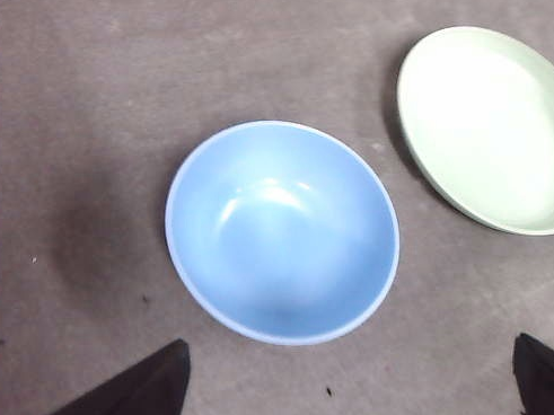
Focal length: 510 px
Question: Within the frame, could more equal-width items be lined up side by side to the left of the plate @ 499,129 than to its right?
A. no
B. yes
Answer: B. yes

Question: For a person standing where the camera is and facing the same way, which hand, right or left, is farther from the plate @ 499,129?
A. left
B. right
Answer: A. left

